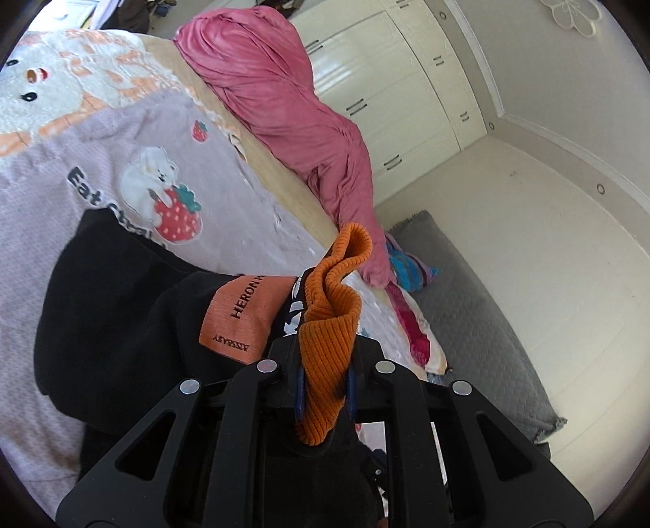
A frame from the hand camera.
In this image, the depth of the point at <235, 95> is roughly 80 cm.
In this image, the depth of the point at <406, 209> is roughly 279 cm.
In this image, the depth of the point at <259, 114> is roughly 87 cm.
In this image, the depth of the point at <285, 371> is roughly 8 cm.
